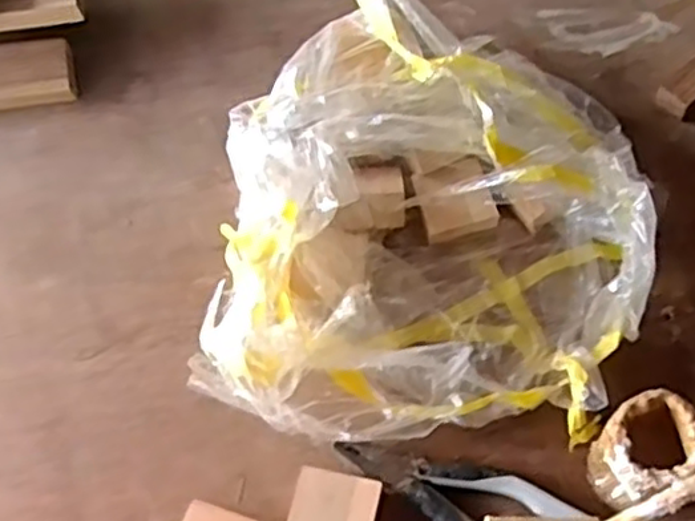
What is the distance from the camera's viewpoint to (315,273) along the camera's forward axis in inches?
24.93

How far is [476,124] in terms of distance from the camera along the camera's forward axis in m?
0.629

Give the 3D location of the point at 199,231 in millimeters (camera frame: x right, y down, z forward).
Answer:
(-127, -24, 721)

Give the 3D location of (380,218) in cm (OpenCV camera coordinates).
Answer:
(2.7, -3.4, 66.1)

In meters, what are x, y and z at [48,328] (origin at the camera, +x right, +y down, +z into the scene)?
(-0.244, 0.057, 0.685)

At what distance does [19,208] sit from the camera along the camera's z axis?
742mm

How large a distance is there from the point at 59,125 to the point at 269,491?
39.6cm

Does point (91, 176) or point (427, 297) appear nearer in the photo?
point (427, 297)

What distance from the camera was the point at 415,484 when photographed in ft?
1.933

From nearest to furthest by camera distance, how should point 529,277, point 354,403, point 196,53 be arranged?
point 354,403 → point 529,277 → point 196,53

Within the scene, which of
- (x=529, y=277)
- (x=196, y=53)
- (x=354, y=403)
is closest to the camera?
(x=354, y=403)

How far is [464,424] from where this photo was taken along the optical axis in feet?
2.004

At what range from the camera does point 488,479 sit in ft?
1.928

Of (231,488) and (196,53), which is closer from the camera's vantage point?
(231,488)

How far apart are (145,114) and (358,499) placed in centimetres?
41.5

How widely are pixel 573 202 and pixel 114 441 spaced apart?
0.405 metres

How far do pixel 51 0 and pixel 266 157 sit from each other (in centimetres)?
29.0

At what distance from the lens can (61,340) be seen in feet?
2.226

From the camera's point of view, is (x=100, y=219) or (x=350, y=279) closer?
(x=350, y=279)

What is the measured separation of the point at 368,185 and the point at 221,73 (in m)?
0.232

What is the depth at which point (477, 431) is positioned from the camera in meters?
0.624

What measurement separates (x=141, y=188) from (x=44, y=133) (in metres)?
0.109

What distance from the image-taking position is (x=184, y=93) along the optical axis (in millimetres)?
787
